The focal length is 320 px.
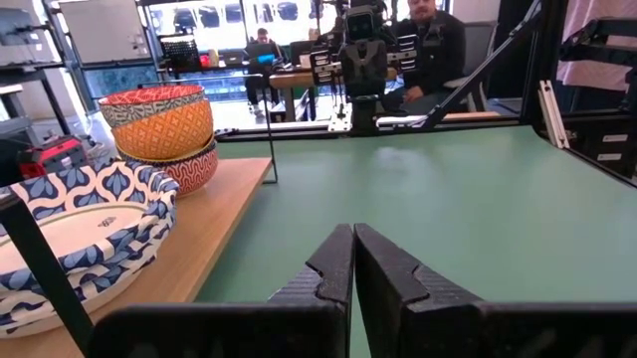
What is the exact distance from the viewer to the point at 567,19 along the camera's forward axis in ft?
2.28

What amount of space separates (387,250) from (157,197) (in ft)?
0.95

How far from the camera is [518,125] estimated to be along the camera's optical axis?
0.78 metres

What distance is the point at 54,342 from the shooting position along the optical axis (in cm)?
21.8

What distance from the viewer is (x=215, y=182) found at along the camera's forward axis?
1.523ft

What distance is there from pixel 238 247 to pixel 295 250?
71mm

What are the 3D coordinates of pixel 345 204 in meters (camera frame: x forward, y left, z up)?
(0.480, -0.036, -0.033)

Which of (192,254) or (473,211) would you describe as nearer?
(192,254)

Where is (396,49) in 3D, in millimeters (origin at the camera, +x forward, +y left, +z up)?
(549, -129, 228)

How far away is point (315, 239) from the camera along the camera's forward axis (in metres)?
0.40

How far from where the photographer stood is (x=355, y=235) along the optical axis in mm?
95

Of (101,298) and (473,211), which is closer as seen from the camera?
(101,298)

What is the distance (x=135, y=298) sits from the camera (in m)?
0.25

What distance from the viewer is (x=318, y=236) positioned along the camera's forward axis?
40.9cm

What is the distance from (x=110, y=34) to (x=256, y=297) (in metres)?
4.16

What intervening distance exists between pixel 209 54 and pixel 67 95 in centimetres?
157.2

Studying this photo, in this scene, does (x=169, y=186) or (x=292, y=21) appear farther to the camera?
(x=292, y=21)
